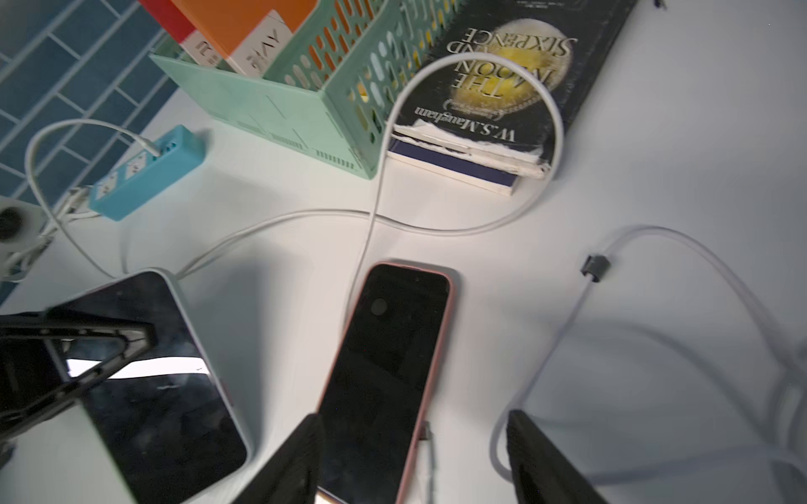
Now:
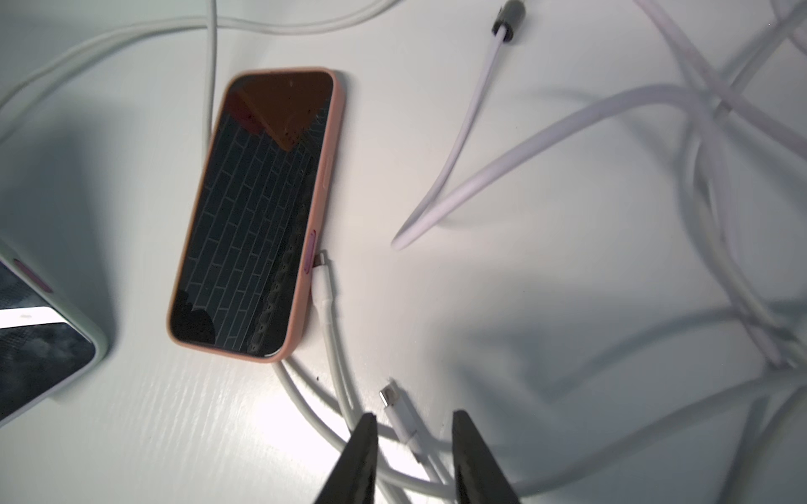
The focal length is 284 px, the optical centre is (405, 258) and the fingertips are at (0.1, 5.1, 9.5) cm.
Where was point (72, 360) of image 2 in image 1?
[231, 463]
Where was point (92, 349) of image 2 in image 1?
[245, 454]
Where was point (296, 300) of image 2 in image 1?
[405, 476]
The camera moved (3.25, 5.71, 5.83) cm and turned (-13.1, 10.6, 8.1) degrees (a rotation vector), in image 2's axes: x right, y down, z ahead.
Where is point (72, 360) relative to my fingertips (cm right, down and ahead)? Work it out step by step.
Same point in image 1: (231, 463)
Lens distortion: small
With the camera's turn undone = (231, 463) rotated by (13.1, -10.6, -8.1) degrees = (209, 419)
Parallax in x = 209 - 72 = 137 px
Pixels from centre = 209 - 405 = -196 px
Depth = (focal length · move right - pixels from centre · move ahead) / parallax = (284 · 3.25 - (-196) · 5.83) / 137 = (923 - (-1142.68)) / 137 = 2065.68 / 137 = 15.1 cm
Right of the camera ≈ -17.8 cm
Down from the camera ≈ 5.0 cm
Offset = (right, down, depth) - fingertips = (-17.8, 5.0, 15.1) - (0.1, 5.1, 9.5) = (-17.9, -0.1, 5.6) cm
Between the fingers? no
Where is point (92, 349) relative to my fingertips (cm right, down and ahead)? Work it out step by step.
Same point in image 1: (245, 454)
Lens distortion: small
With the camera's turn undone = (245, 454) rotated by (13.1, -10.6, -8.1) degrees = (221, 408)
Parallax in x = 221 - 92 = 129 px
Pixels from centre = 221 - 405 = -184 px
Depth = (focal length · move right - pixels from centre · move ahead) / parallax = (284 · 3.25 - (-184) · 5.83) / 129 = (923 - (-1072.72)) / 129 = 1995.72 / 129 = 15.5 cm
Right of the camera ≈ -17.2 cm
Down from the camera ≈ 4.6 cm
Offset = (right, down, depth) - fingertips = (-17.2, 4.6, 15.5) - (0.1, 5.1, 9.5) = (-17.3, -0.5, 6.0) cm
Between the fingers? no
